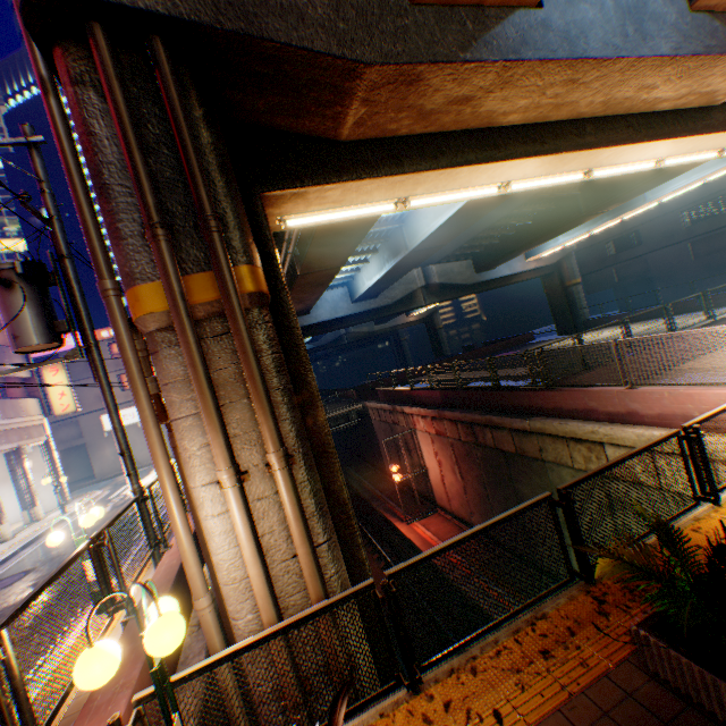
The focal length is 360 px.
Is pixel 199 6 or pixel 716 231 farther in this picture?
pixel 716 231

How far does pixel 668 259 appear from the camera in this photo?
35656 mm

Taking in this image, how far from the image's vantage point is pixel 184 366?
4117 millimetres

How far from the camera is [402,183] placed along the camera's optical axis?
247 inches

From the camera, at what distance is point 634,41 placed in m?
5.73

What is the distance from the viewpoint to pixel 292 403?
4.51 metres

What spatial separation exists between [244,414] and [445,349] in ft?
187

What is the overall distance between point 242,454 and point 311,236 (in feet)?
30.6

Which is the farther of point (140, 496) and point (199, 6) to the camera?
point (140, 496)

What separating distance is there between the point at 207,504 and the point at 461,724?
3.26m

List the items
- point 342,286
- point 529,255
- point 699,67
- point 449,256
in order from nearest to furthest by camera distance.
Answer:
point 699,67 → point 342,286 → point 449,256 → point 529,255

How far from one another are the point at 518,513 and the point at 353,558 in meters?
2.44

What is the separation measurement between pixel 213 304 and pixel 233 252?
0.65 meters

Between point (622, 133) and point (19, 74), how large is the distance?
86.0 m

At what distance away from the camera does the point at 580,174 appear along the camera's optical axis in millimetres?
8469

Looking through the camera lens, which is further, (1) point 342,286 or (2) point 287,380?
(1) point 342,286

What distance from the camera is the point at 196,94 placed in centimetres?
427

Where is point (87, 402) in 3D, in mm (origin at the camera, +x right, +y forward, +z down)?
(-24345, 32125, 3463)

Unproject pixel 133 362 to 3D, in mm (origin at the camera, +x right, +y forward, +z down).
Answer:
(-2749, 4344, -7)

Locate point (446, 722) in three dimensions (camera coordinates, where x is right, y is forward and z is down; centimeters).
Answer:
(78, 338, 335)

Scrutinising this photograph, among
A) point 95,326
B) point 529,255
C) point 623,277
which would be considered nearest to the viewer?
point 529,255

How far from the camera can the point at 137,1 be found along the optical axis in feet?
11.9

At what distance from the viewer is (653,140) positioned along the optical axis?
308 inches
